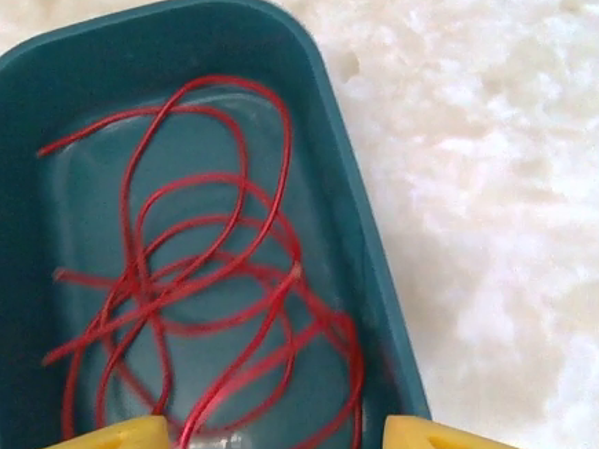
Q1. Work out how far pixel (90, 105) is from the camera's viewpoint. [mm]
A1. approx. 282 mm

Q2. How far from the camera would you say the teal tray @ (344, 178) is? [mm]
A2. approx. 224 mm

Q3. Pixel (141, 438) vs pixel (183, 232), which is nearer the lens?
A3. pixel (141, 438)

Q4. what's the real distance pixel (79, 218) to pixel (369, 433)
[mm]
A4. approx. 182 mm

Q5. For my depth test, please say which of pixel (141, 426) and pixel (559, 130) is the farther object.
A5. pixel (559, 130)

